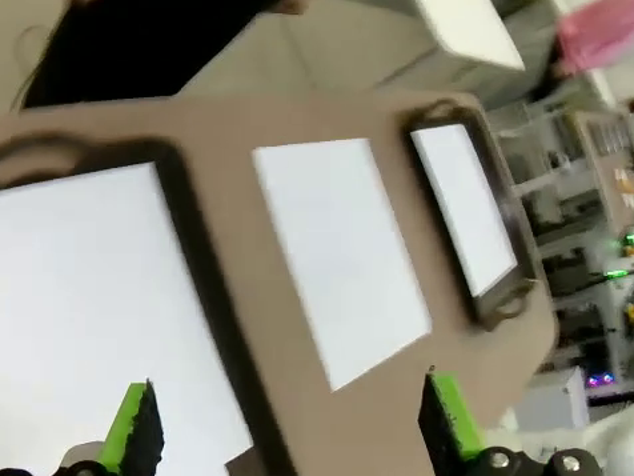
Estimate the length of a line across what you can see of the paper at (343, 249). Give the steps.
Actual size ≈ 29.5 cm
Edges: (308, 144), (382, 360)
Size in pixels = √((382 - 308)² + (360 - 144)²) = 228 px
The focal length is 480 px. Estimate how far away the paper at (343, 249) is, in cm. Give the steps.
Distance from the camera = focal length · actual size / size in pixels = 480 · 29.5 / 228 = 62.1 cm
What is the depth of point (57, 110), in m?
0.43
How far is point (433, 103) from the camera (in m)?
0.79
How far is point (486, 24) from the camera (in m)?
1.26
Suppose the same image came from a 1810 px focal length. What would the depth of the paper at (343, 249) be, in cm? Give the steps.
Distance from the camera = focal length · actual size / size in pixels = 1810 · 29.5 / 228 = 234.2 cm
